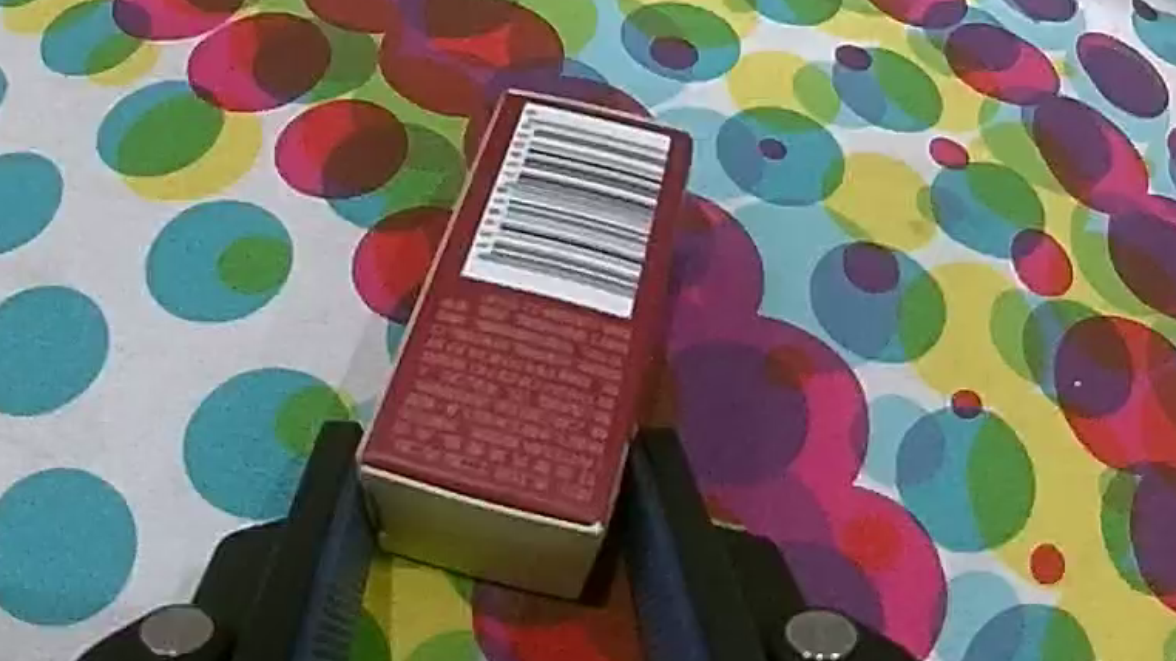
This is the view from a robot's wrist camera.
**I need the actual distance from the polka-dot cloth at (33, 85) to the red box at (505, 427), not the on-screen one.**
Approximately 131 millimetres.

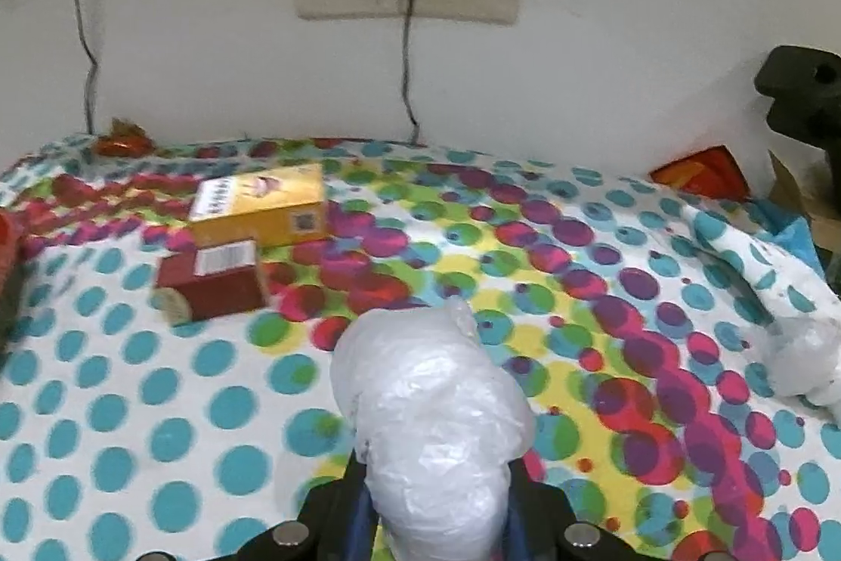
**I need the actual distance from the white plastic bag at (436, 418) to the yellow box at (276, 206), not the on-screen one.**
Approximately 211 millimetres.

